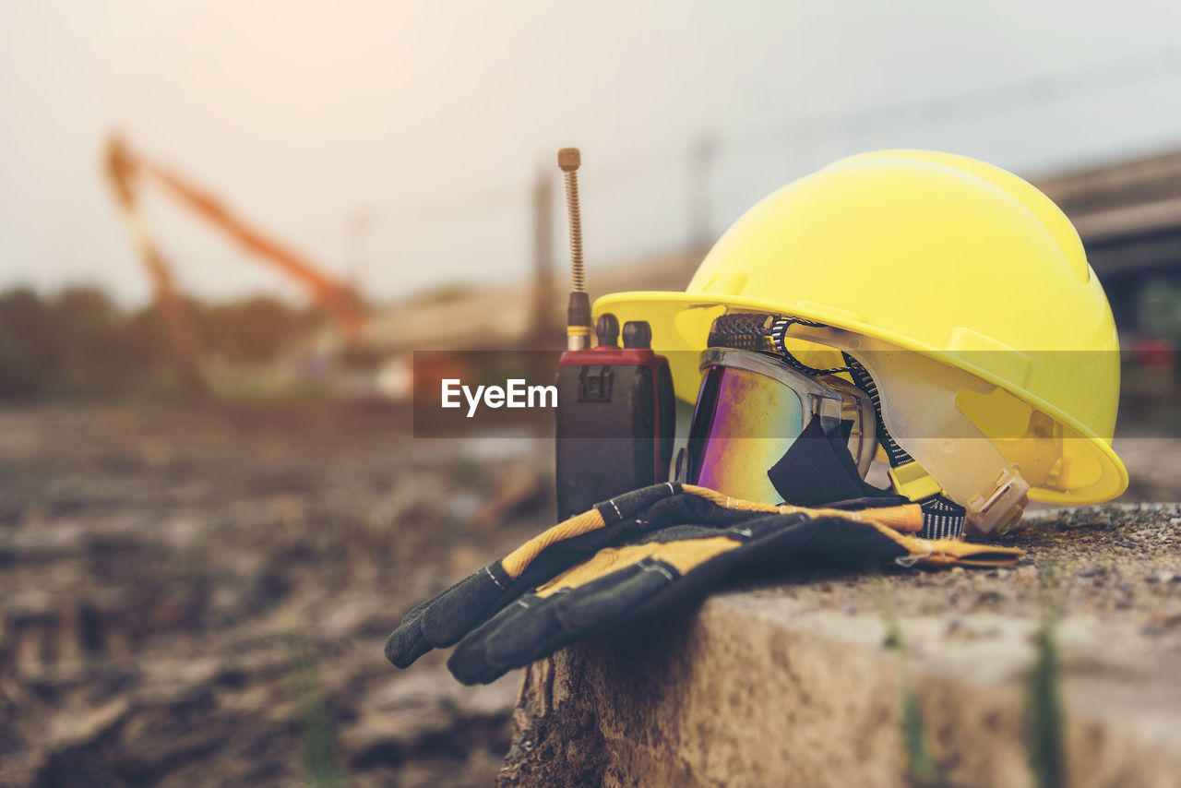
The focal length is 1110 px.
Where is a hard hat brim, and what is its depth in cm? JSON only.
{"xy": [701, 310], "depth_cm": 58.7}
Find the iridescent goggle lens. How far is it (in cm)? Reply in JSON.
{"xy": [766, 422], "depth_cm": 50.8}
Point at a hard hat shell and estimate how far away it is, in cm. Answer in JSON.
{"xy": [924, 292], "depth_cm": 50.0}
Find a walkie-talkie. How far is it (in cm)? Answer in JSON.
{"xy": [606, 392], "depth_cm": 50.9}
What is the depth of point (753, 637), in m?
0.375
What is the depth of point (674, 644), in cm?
41.0
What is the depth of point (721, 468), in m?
0.519
